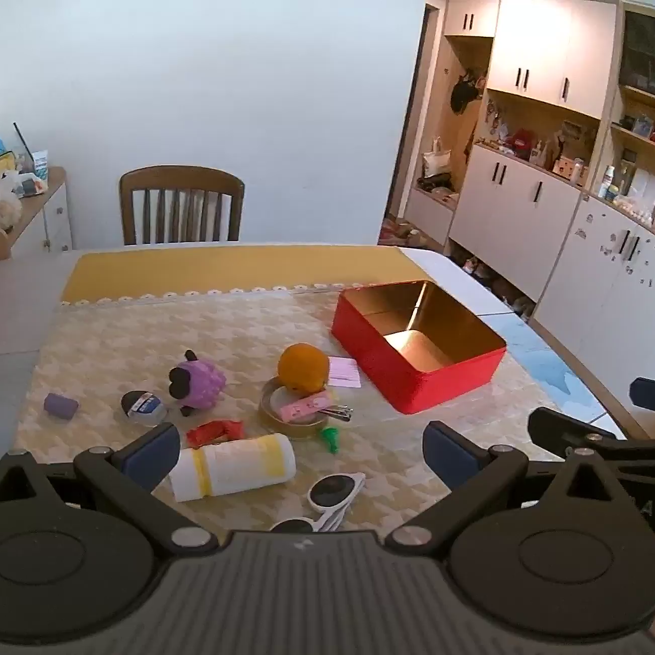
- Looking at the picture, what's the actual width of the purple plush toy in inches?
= 2.2
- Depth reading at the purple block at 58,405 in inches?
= 13.2
